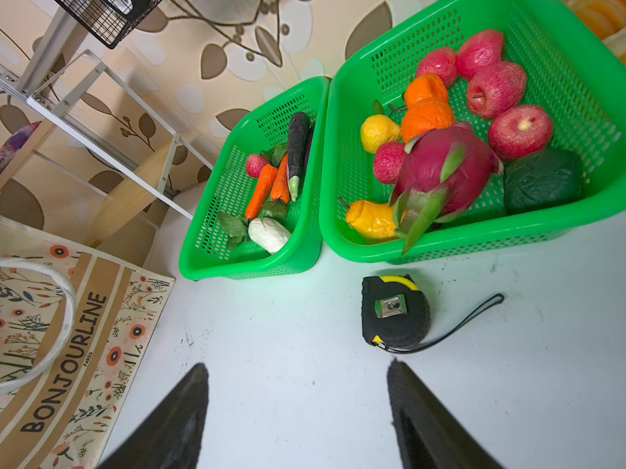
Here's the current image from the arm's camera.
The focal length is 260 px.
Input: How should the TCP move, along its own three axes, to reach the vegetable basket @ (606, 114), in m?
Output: right by 0.241 metres, up by 0.070 metres, forward by 0.155 metres
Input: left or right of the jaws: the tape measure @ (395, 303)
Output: right
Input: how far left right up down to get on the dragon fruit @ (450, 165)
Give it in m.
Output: right by 0.136 metres, up by 0.029 metres
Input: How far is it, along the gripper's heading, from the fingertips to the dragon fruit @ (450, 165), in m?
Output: 0.169 metres
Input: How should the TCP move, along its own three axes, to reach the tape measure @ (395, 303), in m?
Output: right by 0.103 metres, down by 0.103 metres, forward by 0.150 metres
